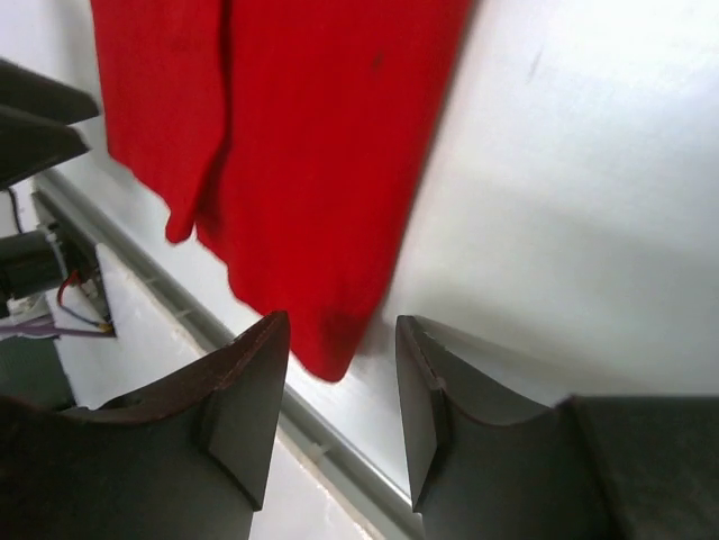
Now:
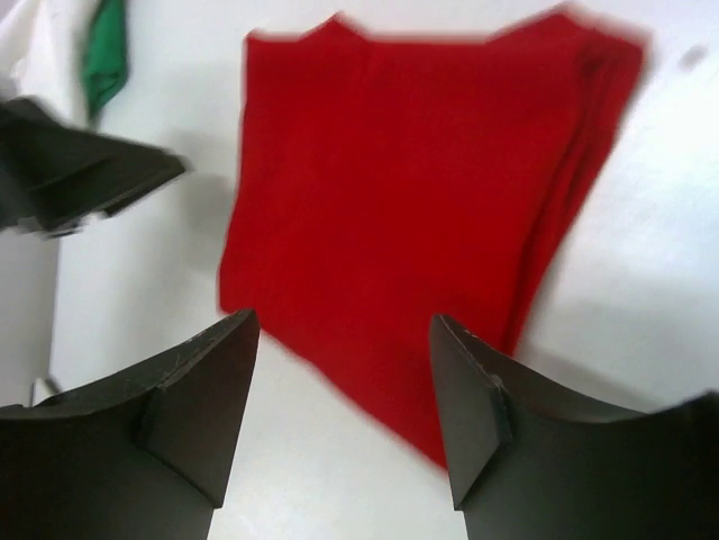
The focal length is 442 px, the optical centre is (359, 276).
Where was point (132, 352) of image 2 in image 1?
out of view
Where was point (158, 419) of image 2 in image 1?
on the gripper
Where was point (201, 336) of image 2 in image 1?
on the gripper
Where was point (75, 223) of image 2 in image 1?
out of view
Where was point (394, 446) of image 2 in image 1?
out of view
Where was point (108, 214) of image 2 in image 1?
out of view
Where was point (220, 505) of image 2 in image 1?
on the gripper
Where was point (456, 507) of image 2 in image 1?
on the gripper
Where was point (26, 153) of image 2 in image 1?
out of view
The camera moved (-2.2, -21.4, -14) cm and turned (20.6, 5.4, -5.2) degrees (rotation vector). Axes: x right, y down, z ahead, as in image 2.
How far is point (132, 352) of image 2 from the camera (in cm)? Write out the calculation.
Match in image 1: out of view, so can't triangulate
Depth ~ 51.1 cm
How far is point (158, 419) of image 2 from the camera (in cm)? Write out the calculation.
Match in image 1: it moves with the camera, so can't triangulate
Depth ~ 8.0 cm
